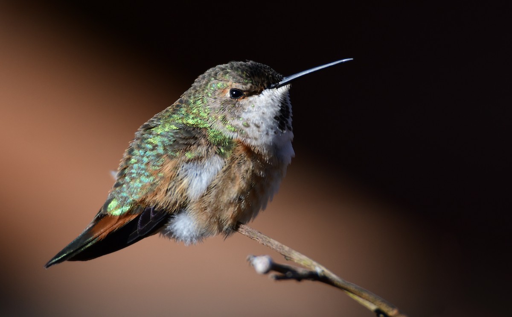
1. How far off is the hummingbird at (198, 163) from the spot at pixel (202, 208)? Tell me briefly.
My estimate is 0.9 cm.
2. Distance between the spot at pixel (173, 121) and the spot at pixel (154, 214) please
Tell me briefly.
The distance is about 2.2 cm.
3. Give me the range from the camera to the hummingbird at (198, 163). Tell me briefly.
It's 14.0 cm away.
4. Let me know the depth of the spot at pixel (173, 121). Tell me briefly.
Somewhere near 14.8 cm.
